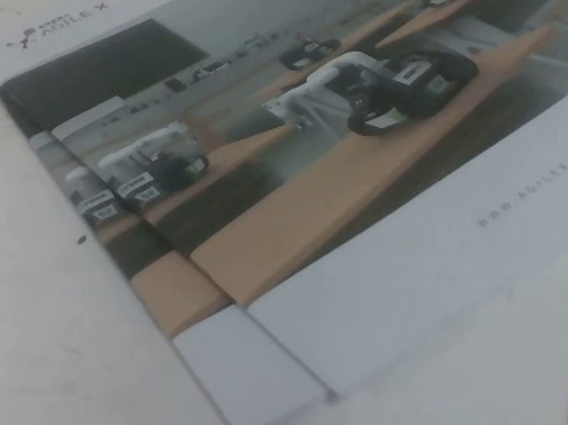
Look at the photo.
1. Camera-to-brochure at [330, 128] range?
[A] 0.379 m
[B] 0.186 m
A
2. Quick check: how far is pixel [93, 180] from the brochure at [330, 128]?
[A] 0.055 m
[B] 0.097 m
B
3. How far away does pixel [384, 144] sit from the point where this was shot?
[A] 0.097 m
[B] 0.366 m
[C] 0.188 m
B
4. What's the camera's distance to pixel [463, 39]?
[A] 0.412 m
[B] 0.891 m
A
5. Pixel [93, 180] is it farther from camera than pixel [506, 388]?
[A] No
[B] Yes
B
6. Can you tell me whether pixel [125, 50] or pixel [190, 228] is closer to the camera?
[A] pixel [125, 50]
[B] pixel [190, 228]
B
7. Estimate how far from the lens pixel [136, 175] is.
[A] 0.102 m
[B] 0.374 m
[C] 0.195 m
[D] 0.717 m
B
